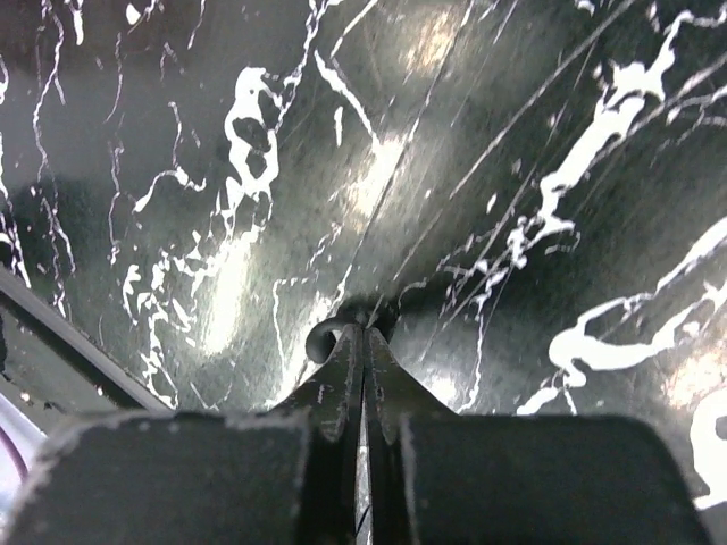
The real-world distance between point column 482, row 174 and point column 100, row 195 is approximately 18.1 cm.
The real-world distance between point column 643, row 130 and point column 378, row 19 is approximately 7.2 cm.
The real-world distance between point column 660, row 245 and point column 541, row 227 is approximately 2.8 cm.
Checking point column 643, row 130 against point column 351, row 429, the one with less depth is point column 351, row 429.
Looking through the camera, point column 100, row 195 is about 21.0 cm away.
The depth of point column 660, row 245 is 10.9 cm.
